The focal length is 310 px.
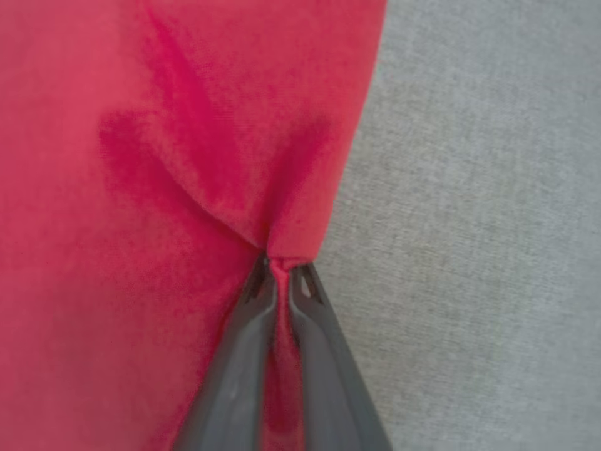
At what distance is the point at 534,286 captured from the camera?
0.12 meters

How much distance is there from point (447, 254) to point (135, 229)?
11.0cm

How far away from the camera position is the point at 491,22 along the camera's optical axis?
0.13m

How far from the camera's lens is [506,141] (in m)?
0.12

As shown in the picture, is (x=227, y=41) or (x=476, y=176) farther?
(x=476, y=176)

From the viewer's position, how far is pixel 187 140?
9.7 cm

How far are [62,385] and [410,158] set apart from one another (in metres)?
0.14

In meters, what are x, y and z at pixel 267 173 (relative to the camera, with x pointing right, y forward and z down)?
(-0.010, 0.097, -0.016)

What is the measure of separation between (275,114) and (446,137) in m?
0.07

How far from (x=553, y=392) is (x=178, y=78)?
0.618ft

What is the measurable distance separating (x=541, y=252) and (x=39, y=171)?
184mm

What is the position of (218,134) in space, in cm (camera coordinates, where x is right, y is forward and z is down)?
(-2.6, 9.9, -2.8)

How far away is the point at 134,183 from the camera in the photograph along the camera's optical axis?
99 millimetres

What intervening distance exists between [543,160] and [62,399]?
7.57 inches

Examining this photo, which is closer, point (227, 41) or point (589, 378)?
point (227, 41)

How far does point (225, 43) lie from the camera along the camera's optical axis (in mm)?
99

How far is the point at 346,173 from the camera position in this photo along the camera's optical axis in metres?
0.11

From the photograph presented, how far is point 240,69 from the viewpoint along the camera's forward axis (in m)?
0.10

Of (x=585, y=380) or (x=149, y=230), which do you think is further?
(x=585, y=380)

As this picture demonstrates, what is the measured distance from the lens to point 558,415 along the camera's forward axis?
0.403 feet

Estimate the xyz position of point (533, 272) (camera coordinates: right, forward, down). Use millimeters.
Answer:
(93, 122, 19)
